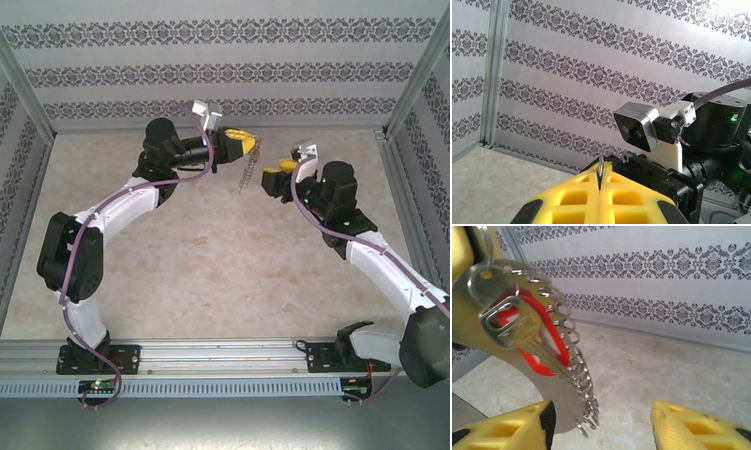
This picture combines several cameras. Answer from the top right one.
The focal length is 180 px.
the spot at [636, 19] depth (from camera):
55.7 cm.
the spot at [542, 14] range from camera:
57.6 cm.
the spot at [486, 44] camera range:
58.6 cm.
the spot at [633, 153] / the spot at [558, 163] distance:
57.7 cm.
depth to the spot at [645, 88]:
61.9 cm.
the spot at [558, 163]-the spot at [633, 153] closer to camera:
The spot at [633, 153].
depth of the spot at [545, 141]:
71.2 cm.
